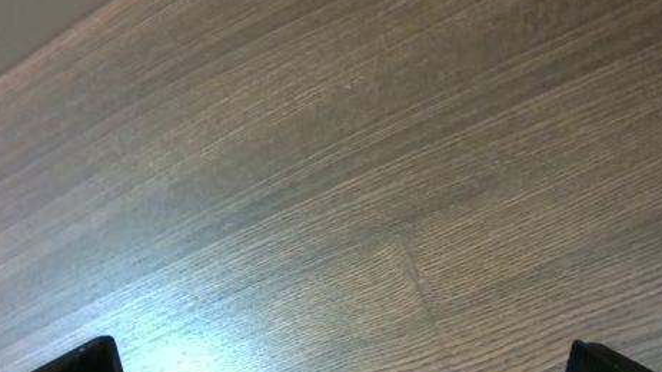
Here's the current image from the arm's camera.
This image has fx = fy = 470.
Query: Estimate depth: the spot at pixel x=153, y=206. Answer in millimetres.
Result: 348 mm
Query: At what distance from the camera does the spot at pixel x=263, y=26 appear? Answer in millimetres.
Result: 345 mm
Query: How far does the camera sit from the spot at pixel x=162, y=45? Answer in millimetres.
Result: 375 mm
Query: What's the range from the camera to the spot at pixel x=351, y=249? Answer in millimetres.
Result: 291 mm
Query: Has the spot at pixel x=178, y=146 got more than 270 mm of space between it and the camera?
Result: yes
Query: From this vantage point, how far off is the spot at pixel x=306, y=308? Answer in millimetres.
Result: 293 mm
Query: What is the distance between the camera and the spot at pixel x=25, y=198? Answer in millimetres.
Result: 393 mm
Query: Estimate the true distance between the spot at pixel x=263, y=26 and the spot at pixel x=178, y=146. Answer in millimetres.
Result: 109 mm
